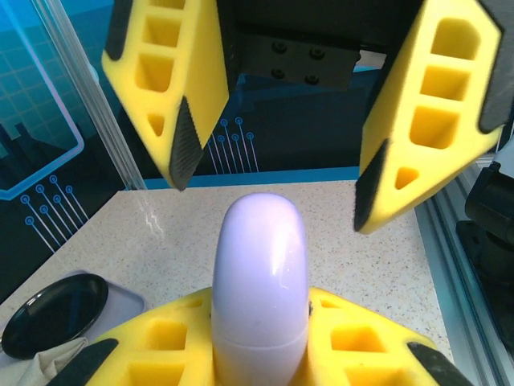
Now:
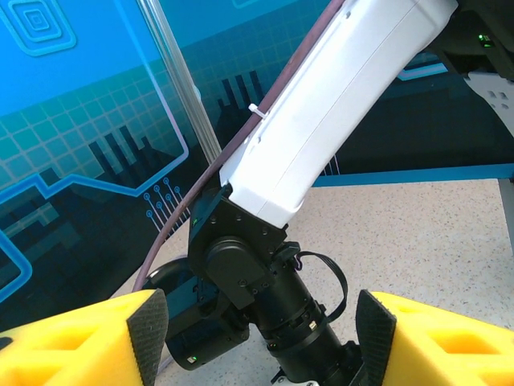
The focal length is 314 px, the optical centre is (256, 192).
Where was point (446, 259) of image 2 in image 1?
[368, 261]
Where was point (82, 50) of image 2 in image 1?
out of view
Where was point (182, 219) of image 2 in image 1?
[77, 225]
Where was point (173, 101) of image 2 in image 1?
[62, 81]
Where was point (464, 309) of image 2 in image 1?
[388, 314]
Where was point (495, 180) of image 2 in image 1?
hidden
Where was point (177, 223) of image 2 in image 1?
[71, 230]
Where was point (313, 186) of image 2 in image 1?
[229, 184]
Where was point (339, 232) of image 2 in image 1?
hidden
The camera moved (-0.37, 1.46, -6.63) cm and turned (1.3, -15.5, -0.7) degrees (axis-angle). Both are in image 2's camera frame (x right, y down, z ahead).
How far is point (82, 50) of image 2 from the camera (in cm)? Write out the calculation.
In image 1: out of view, so can't triangulate
Depth: about 64.9 cm
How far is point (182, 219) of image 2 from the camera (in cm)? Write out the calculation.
In image 1: (77, 225)
Lens distortion: small
Corrected for the turn = (77, 225) rotated by (-1.3, 15.5, 0.7) degrees = (176, 227)
Parallax in y = 227 - 219 = 8 px, too small to triangulate
Depth: about 85.6 cm
